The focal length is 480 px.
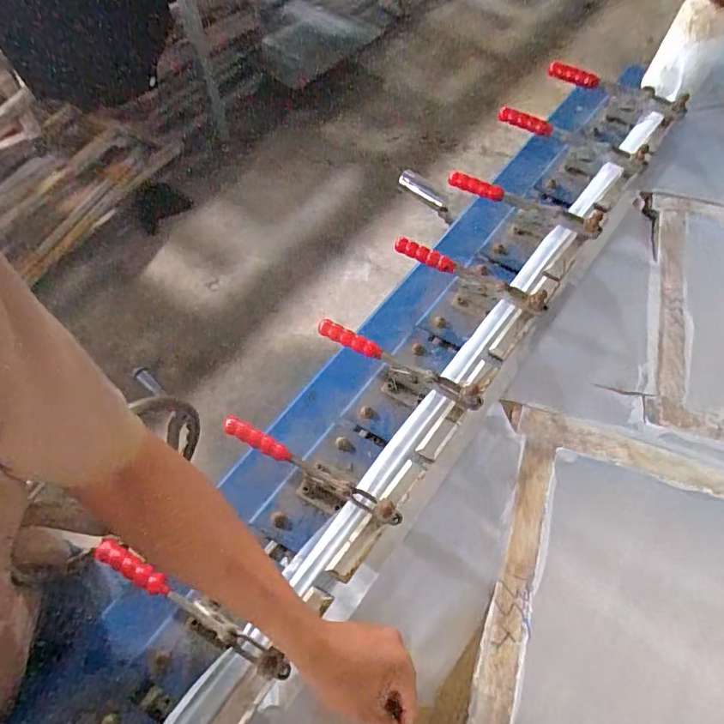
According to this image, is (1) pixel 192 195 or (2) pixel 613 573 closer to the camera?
(2) pixel 613 573

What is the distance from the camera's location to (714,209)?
0.771 meters

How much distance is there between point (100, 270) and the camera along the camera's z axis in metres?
1.605

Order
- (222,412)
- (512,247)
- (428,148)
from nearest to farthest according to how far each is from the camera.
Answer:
(512,247) → (222,412) → (428,148)

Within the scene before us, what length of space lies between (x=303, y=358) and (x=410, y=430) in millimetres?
882

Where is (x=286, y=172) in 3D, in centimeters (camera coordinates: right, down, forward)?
(-25.8, -64.9, 166.1)

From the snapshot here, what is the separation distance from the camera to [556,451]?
582 mm

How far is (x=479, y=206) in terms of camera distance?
0.784m

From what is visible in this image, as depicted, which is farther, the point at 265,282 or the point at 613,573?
the point at 265,282

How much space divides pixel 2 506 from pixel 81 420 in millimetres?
84

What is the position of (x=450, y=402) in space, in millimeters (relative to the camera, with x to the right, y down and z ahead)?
(105, 48, 570)

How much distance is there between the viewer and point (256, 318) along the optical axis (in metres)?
1.469

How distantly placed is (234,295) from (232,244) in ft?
0.591

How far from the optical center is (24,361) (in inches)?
10.47

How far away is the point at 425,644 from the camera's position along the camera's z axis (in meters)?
0.486

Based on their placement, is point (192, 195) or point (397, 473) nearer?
point (397, 473)

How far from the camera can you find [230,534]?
1.302 feet

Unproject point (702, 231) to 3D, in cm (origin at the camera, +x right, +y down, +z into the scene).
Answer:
(52.4, -20.2, 74.6)

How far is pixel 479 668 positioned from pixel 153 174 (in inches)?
65.15

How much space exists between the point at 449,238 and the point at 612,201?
255 mm

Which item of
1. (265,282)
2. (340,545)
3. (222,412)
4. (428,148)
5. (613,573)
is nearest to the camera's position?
(340,545)

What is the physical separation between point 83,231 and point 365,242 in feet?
2.856

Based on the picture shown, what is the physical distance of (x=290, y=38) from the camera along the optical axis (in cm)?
158.1
